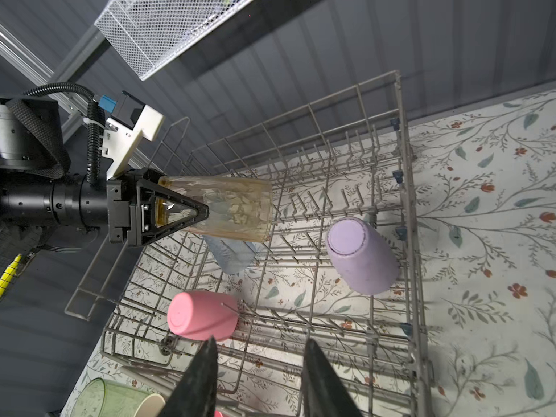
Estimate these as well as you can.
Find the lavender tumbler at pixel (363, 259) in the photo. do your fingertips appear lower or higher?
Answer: lower
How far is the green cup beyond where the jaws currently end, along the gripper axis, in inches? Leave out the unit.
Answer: 6.0
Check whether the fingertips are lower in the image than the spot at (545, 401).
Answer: no
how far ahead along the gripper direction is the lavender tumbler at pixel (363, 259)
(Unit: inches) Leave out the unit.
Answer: 6.5
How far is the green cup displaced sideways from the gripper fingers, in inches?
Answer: left by 9.3
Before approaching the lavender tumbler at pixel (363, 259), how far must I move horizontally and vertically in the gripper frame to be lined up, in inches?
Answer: right by 4.5; down by 3.1
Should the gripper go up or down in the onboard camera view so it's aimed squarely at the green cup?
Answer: down
